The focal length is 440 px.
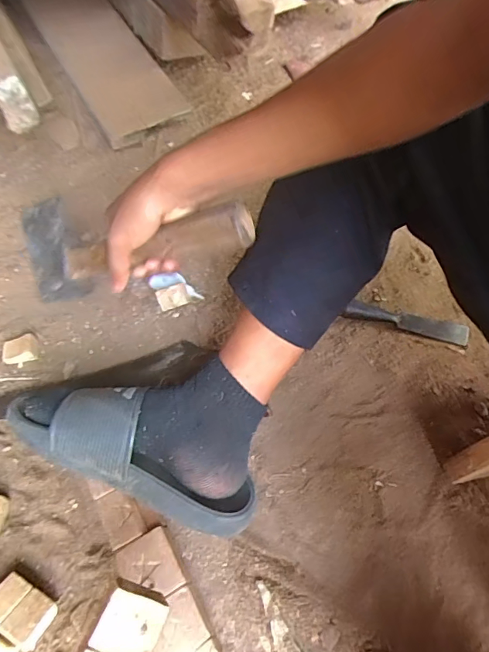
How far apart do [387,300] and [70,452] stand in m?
0.446

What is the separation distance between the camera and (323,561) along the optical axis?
17.55 inches

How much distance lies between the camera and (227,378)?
1.398ft

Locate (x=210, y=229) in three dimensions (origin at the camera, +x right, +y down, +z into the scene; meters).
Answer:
(-0.028, -0.078, 0.356)

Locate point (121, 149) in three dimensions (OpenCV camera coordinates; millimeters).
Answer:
(-200, -285, 713)

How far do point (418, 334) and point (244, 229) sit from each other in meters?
0.340

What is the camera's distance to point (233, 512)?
0.428 metres

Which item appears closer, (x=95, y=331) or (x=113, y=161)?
(x=95, y=331)

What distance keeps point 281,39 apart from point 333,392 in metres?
0.869

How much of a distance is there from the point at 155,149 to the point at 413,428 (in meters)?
0.590

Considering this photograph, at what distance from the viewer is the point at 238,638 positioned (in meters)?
0.415

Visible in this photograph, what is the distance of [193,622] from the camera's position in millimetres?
392

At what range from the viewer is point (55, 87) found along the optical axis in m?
0.732

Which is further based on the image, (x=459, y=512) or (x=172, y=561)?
(x=459, y=512)

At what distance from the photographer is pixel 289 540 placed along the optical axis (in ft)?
1.500

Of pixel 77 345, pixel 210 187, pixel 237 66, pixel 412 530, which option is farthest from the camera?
pixel 237 66

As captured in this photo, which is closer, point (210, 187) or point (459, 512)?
point (210, 187)

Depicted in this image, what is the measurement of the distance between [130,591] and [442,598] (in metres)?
0.316

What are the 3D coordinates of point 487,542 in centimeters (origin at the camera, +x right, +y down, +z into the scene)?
(25.0, 22.3, 45.3)

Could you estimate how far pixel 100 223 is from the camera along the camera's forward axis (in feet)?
2.200

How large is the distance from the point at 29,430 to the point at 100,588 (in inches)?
6.96

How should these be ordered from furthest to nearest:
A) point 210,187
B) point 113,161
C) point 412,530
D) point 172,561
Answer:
1. point 113,161
2. point 412,530
3. point 172,561
4. point 210,187

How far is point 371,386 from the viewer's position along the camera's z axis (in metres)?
0.545
